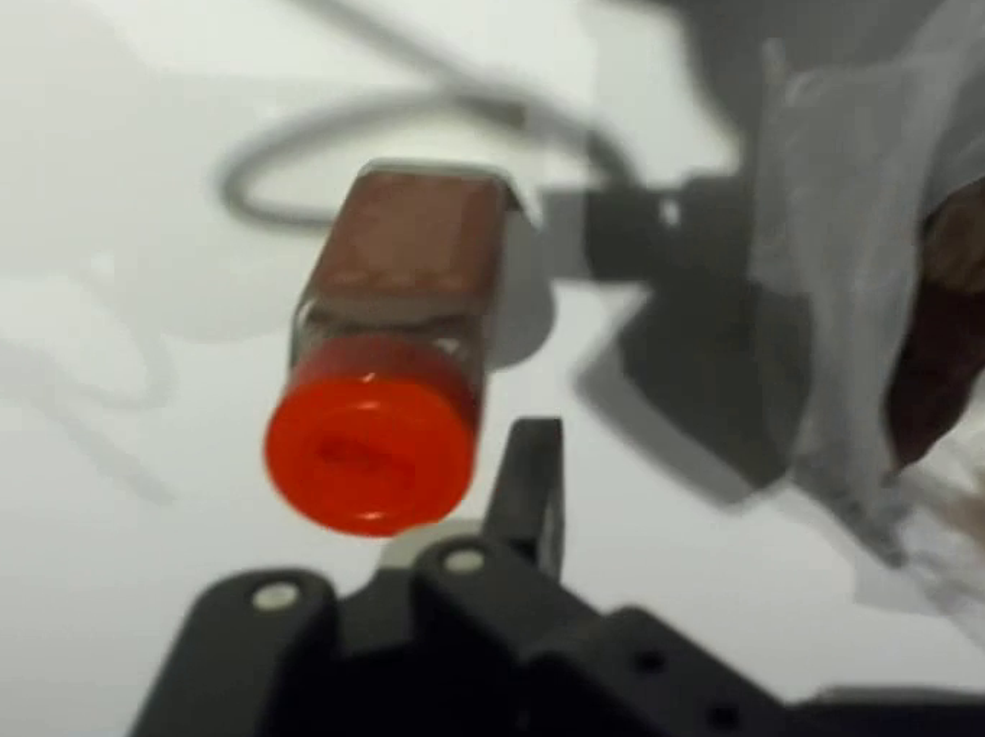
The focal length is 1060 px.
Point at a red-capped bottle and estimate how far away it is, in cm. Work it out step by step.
Position in the image: (373, 431)
Edges: (292, 334), (485, 362)
Size in pixels = √((485 − 292)² + (362 − 334)²) = 195 px
Actual size ≈ 4.3 cm
Depth = focal length × actual size ÷ size in pixels = 1060 × 4.3 ÷ 195 = 23.4 cm
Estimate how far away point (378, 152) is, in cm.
29.9
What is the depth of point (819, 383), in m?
0.28
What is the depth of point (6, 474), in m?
0.36
